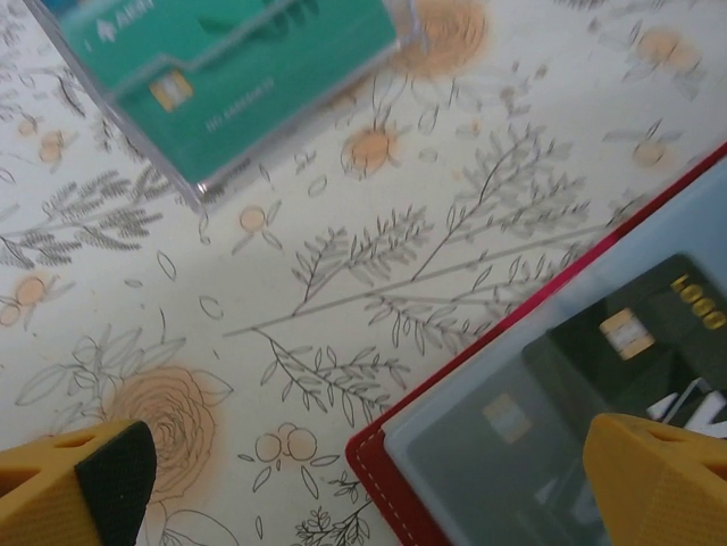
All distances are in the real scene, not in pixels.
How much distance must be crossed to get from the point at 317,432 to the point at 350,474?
0.01 metres

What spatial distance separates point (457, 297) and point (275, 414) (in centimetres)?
6.7

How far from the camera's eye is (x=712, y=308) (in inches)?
4.55

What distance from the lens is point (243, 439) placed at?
0.450 ft

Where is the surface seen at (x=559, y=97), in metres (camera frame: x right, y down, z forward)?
(0.069, -0.060, 0.152)

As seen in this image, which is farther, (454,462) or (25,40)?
(25,40)

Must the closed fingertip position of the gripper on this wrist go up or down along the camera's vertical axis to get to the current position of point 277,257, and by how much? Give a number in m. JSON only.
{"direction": "up", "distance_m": 0.040}

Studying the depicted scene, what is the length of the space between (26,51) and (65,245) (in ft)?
0.35

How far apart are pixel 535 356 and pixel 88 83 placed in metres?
0.15

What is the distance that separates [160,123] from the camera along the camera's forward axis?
14.2cm

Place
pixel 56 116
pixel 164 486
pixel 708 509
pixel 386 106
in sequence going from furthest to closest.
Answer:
pixel 56 116 → pixel 386 106 → pixel 164 486 → pixel 708 509

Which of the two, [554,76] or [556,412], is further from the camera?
[554,76]

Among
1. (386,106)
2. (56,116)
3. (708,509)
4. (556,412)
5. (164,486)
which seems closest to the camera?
(708,509)

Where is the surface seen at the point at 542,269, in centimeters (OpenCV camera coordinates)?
(5.6, -0.1, 13.7)

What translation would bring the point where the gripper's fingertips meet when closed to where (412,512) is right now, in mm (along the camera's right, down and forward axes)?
(13, 29, 26)

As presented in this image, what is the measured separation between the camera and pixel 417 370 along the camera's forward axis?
0.13m

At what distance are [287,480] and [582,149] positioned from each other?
0.14 m

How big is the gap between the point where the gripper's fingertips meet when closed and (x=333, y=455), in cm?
4.3

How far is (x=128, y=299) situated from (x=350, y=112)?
4.13 inches

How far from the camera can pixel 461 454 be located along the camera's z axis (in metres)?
0.12

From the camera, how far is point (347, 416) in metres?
0.13

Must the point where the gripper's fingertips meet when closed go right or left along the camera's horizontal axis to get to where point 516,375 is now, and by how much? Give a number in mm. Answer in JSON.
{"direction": "right", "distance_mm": 41}

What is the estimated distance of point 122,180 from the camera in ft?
0.57

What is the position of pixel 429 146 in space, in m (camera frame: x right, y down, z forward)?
(0.025, -0.044, 0.155)

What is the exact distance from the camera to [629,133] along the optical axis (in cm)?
14.4

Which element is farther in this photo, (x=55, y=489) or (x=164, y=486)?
(x=164, y=486)

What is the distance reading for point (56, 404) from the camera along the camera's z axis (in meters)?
0.15
